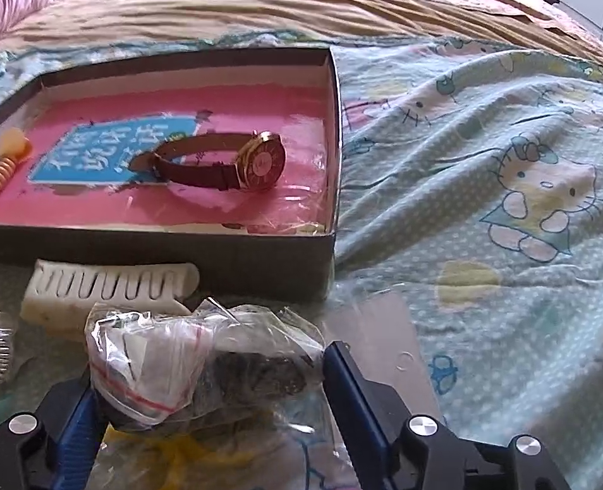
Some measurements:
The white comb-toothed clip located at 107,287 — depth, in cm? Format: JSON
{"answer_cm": 13.8}
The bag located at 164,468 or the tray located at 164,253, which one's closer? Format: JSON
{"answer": "bag"}
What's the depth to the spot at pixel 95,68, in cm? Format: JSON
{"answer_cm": 31.2}
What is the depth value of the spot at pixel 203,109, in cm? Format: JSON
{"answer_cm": 29.2}
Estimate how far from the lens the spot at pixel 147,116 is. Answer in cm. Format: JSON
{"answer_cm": 28.7}
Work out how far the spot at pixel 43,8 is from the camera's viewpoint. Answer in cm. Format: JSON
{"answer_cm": 87.4}
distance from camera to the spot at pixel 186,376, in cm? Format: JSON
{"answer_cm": 10.2}
